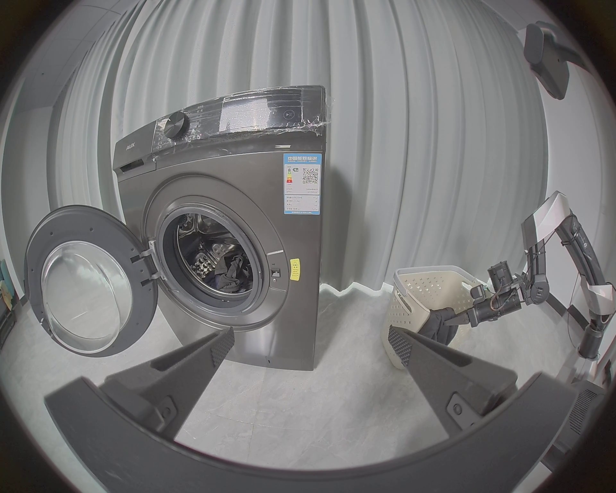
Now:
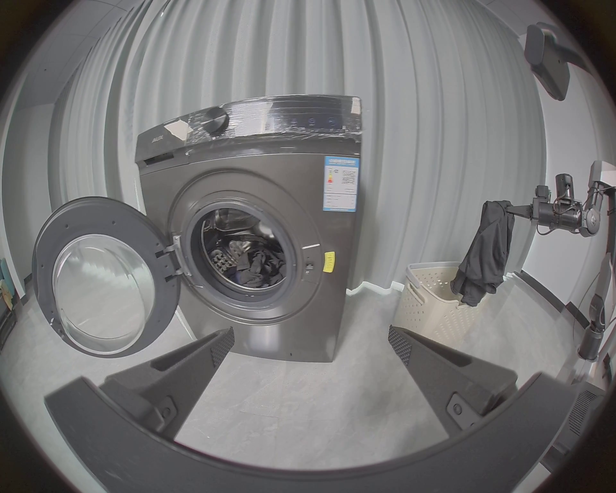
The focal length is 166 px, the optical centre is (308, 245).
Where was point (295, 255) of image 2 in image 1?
[260, 262]
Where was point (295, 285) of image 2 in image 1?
[264, 292]
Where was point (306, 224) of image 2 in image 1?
[268, 229]
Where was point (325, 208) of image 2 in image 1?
[286, 211]
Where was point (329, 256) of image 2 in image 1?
[295, 264]
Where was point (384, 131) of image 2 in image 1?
[373, 127]
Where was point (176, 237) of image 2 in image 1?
[151, 242]
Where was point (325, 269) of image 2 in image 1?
[292, 276]
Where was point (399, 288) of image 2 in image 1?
[391, 291]
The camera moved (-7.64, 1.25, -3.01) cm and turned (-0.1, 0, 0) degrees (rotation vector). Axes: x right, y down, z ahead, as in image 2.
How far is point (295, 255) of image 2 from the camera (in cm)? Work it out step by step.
Match in image 1: (260, 262)
Lens distortion: small
Without the rotation = (260, 262) rotated by (0.1, 0, 0) degrees = (260, 262)
Disparity in x = 260 - 295 = -35 px
Pixels from centre = 260 - 308 = -48 px
Depth = (focal length · move right - pixels from centre · move ahead) / disparity = (166 · (-7.64) - (-48) · (-3.01)) / (-35) = (-1268.24 - 144.48) / (-35) = -1412.72 / (-35) = 40.4 cm
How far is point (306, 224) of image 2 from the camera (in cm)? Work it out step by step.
Match in image 1: (268, 229)
Lens distortion: small
Without the rotation = (268, 229) rotated by (0.1, 0, 0) degrees = (268, 229)
Disparity in x = 268 - 306 = -38 px
Pixels from centre = 268 - 308 = -40 px
Depth = (focal length · move right - pixels from centre · move ahead) / disparity = (166 · (-7.64) - (-40) · (-3.01)) / (-38) = (-1268.24 - 120.4) / (-38) = -1388.64 / (-38) = 36.5 cm
